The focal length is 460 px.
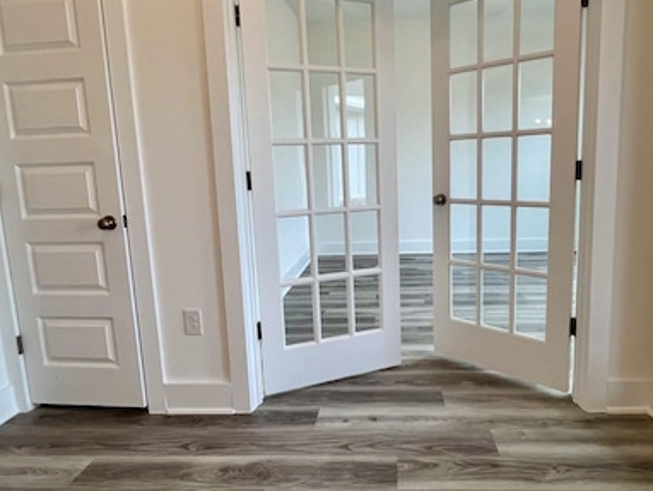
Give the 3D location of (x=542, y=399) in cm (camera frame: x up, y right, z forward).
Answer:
(-75, 106, 218)

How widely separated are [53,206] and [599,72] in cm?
251

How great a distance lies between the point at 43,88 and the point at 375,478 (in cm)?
218

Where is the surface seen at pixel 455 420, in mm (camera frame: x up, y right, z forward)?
(-791, 599, 2089)

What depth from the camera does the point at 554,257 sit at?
81.5 inches

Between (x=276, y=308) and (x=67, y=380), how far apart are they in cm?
110

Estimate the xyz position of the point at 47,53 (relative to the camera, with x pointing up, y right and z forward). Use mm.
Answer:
(851, -1219, 2113)

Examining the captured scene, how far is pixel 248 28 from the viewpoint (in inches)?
81.8

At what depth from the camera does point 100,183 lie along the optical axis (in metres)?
2.20

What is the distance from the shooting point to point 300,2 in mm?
2160

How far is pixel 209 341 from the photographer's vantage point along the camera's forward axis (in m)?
2.30

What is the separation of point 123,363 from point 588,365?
221cm

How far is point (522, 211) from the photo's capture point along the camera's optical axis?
2169mm

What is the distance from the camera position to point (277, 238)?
2.32 meters

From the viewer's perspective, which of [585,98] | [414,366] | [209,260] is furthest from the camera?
[414,366]

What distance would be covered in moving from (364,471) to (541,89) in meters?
1.82

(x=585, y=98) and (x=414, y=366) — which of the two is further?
(x=414, y=366)

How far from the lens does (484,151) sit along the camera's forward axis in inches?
89.4

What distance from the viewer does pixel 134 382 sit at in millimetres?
2383

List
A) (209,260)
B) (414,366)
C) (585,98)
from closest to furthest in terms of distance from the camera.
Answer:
(585,98) < (209,260) < (414,366)

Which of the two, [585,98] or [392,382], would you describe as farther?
[392,382]

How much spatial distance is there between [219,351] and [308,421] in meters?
0.54

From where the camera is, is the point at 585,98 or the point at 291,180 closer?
the point at 585,98
